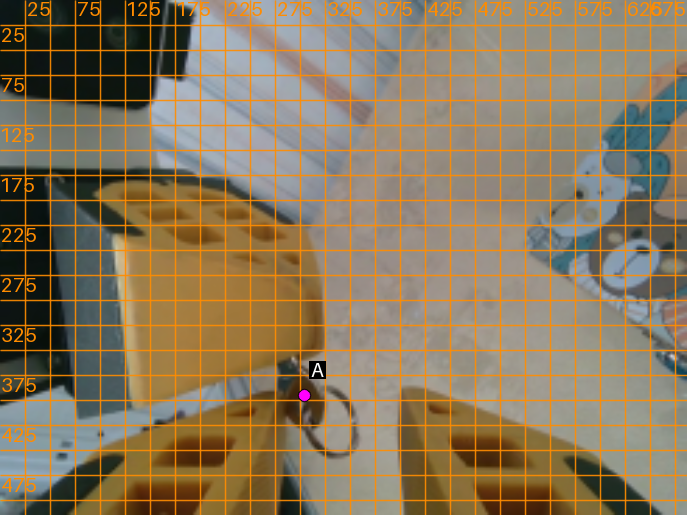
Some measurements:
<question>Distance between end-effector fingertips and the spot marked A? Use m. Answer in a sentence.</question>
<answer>The gap is 0.012 metres.</answer>
